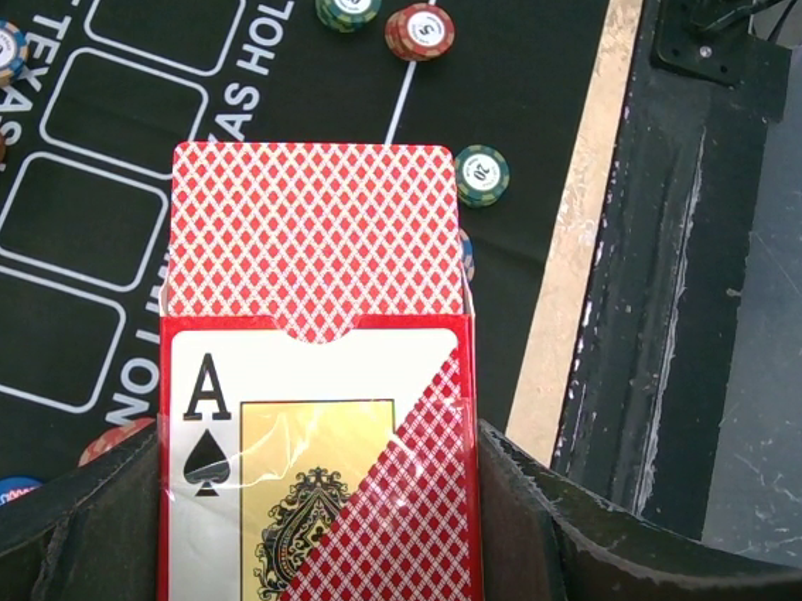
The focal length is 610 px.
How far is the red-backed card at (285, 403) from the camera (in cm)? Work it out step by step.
True size ≈ 6.2 cm
Edges: (163, 403), (471, 403)
Size in pixels = 471 - 163 = 308 px
Distance from the camera = focal length * true size / size in pixels = 610 * 6.2 / 308 = 12.3 cm
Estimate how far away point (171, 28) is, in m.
0.41
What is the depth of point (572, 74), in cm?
45.1
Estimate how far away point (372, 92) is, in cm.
42.5
